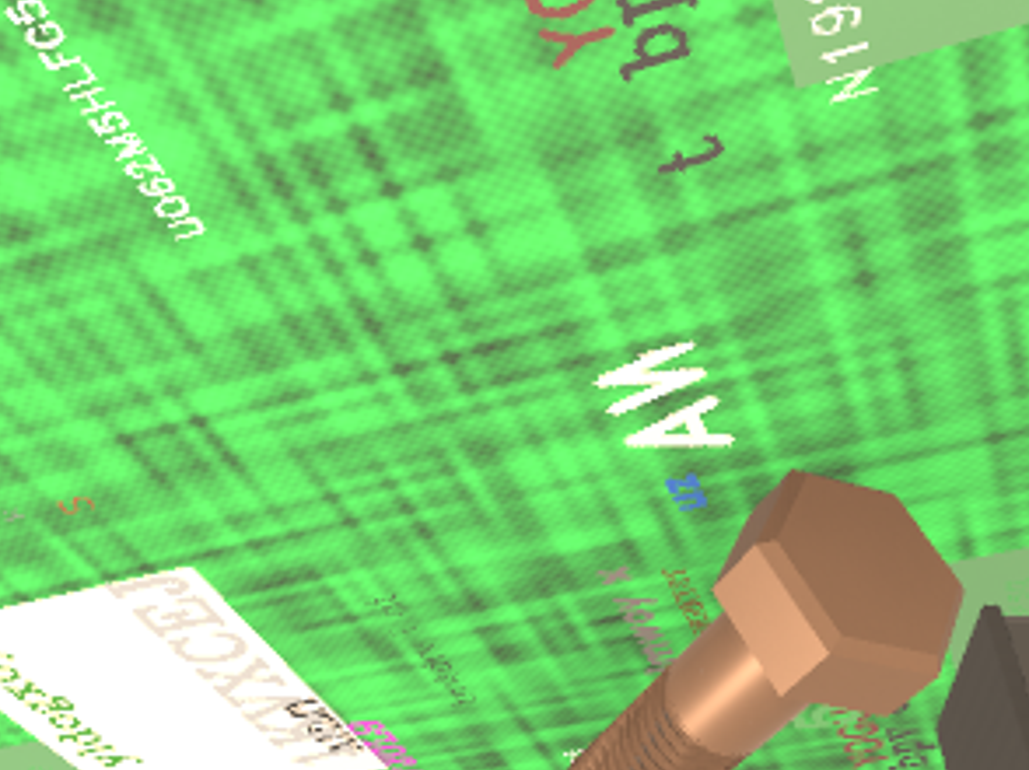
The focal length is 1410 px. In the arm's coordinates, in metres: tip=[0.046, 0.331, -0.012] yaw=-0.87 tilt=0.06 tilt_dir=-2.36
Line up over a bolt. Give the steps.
Bolt: at (806, 621)
Going straight down, the gripper lands at: (395, 232)
Error right in the image ≈ 0.044 m
Error up in the image ≈ -0.041 m
Image right, in the arm's axes = (cos(yaw), sin(yaw)) = (cos(-0.87), sin(-0.87)) = (0.645, -0.764)
Image up, in the arm's axes = (-sin(yaw), cos(yaw)) = (0.764, 0.645)
Move = error right × image right + error up × image up = 0.044 × (0.645, -0.764) + (-0.041) × (0.764, 0.645) = (-0.003, -0.060) m
Target = tip + move = (0.046, 0.331) + (-0.003, -0.060) = (0.043, 0.271) m
Distance to move = √((-0.003)² + (-0.060)²) = 0.060 m
Lined up before moving (within 0.02 m)? 0.060 ≥ 0.02, so no
